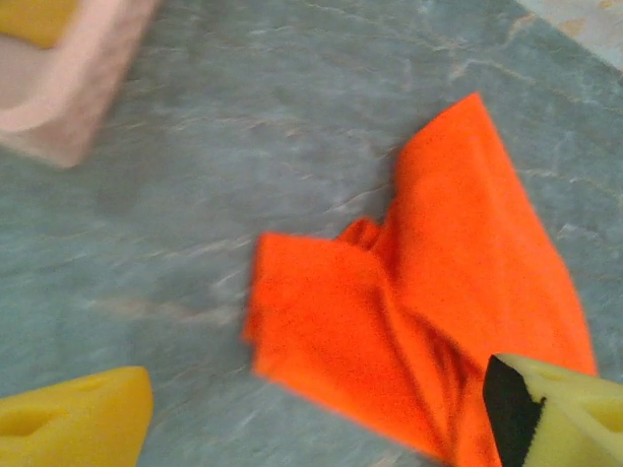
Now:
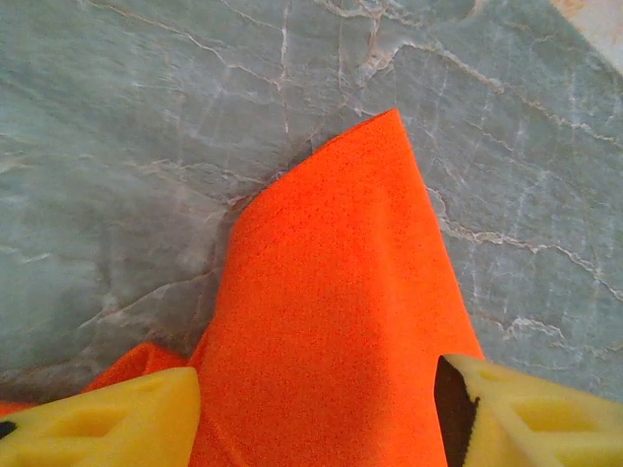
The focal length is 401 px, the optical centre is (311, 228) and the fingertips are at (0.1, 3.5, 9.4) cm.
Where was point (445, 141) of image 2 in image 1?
[502, 115]
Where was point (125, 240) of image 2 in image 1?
[342, 169]
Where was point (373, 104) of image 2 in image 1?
[457, 96]
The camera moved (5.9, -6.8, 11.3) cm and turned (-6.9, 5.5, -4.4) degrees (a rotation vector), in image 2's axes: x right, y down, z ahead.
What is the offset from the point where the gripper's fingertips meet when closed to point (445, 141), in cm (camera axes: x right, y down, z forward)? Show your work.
Match in image 1: (502, 115)
Lens distortion: small
Corrected for the turn = (502, 115) rotated by (6.9, -5.5, 4.4) degrees = (473, 81)
Shift in y = 81 − 141 = -60 px
Pixels from centre = 81 − 228 = -147 px
Depth = (focal length × move down − pixels from centre × move ahead) ÷ shift = (401 × (-6.8) − (-147) × 11.3) ÷ (-60) = (-2726.8 − (-1661.1)) ÷ (-60) = -1065.7 ÷ (-60) = 17.8 cm
Right of the camera = (x − centre x) × depth ÷ focal length = (445 − 311) × 17.8 ÷ 401 = 5.9 cm
Down from the camera = (y − centre y) × depth ÷ focal length = (141 − 228) × 17.8 ÷ 401 = -3.9 cm
Offset = (right, down, depth) − fingertips = (5.9, -3.9, 17.8) − (0.1, 3.5, 9.4) = (5.8, -7.4, 8.4) cm
Would closing now pinch that exact spot? no
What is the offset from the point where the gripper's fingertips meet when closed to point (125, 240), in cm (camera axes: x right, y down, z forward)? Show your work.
Match in image 1: (342, 169)
Lens distortion: small
Corrected for the turn = (342, 169) rotated by (6.9, -5.5, 4.4) degrees = (310, 120)
Shift in x = 310 − 125 = 185 px
Pixels from centre = 310 − 311 = -1 px
Depth = (focal length × move right − pixels from centre × move ahead) ÷ shift = (401 × 5.9 − (-1) × 11.3) ÷ 185 = (2365.9 − (-11.3)) ÷ 185 = 2377.2 ÷ 185 = 12.8 cm
Right of the camera = (x − centre x) × depth ÷ focal length = (125 − 311) × 12.8 ÷ 401 = -5.9 cm
Down from the camera = (y − centre y) × depth ÷ focal length = (240 − 228) × 12.8 ÷ 401 = 0.4 cm
Offset = (right, down, depth) − fingertips = (-5.9, 0.4, 12.8) − (0.1, 3.5, 9.4) = (-6.0, -3.1, 3.4) cm
Would closing now pinch that exact spot? no
